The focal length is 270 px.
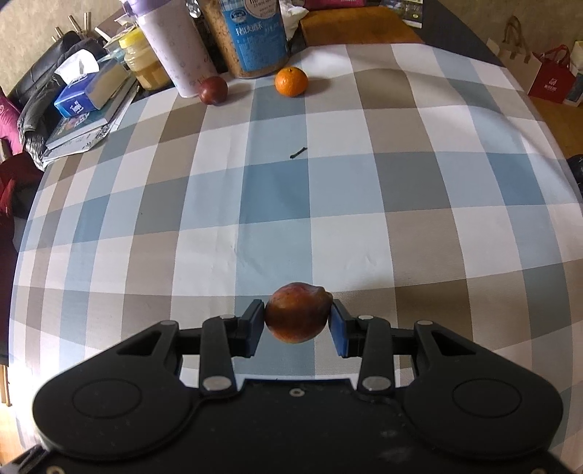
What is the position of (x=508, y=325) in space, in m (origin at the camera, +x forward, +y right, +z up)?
(0.172, 0.180, -0.073)

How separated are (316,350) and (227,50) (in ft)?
1.167

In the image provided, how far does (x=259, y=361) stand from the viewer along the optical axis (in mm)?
198

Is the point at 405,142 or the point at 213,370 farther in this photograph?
the point at 405,142

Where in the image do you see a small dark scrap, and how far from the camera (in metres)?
(299,152), 0.262 metres

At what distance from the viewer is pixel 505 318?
17.4cm

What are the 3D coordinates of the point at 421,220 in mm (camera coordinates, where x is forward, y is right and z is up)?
(218, 107, 16)

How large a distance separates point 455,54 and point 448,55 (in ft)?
0.070

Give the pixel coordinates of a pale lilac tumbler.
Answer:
(175, 44)

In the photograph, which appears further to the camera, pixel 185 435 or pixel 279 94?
pixel 279 94

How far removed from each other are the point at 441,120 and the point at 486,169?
7.5 centimetres

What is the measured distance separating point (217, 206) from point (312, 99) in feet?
0.548

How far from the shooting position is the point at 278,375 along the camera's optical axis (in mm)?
192

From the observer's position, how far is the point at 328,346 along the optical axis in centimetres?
19.5

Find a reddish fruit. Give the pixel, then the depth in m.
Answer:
(298, 312), 0.130 m

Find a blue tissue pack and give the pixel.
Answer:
(87, 93)

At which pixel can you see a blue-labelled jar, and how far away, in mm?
[251, 37], 259 mm

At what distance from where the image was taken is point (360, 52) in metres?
0.294

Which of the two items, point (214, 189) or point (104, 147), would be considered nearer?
point (214, 189)

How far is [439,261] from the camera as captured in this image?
0.203m

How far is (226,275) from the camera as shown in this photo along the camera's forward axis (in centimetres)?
22.9

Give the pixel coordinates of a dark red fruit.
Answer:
(212, 90)

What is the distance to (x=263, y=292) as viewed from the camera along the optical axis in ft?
0.716
